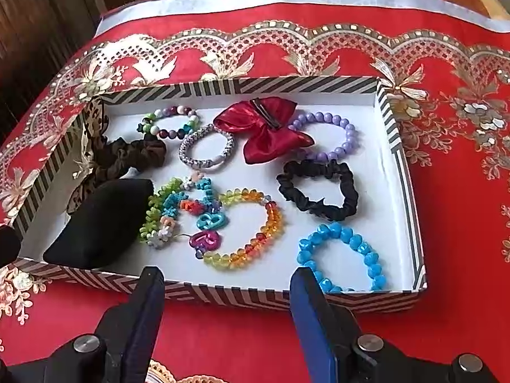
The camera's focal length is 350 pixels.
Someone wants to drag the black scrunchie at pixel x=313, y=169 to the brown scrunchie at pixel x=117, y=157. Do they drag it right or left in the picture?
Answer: left
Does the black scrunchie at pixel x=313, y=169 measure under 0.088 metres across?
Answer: Yes
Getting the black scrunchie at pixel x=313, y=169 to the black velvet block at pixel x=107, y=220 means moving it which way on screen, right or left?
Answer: left
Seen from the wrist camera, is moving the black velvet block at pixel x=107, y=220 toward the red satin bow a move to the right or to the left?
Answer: right
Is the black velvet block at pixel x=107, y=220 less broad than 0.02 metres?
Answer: No
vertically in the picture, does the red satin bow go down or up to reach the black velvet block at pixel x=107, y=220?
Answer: down
